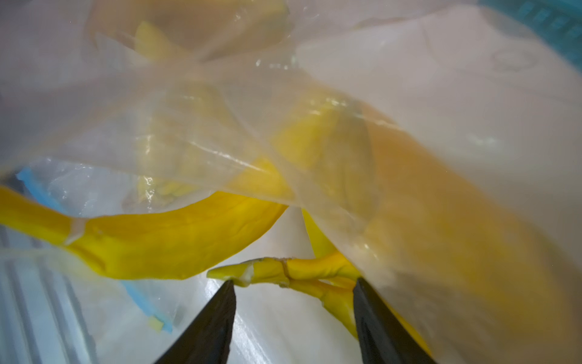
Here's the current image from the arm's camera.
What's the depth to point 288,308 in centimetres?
17.8 cm or so.
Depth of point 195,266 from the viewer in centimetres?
About 11.1 cm from the camera.
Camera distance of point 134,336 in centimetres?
It's roughly 18.5 cm from the lens.
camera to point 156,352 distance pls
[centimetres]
Somewhere near 17.9 cm.
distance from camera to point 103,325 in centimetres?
Maybe 19.0 cm.
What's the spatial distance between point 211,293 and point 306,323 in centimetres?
It comes to 9.0 cm.
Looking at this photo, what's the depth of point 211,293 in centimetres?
18.8 cm from the camera.
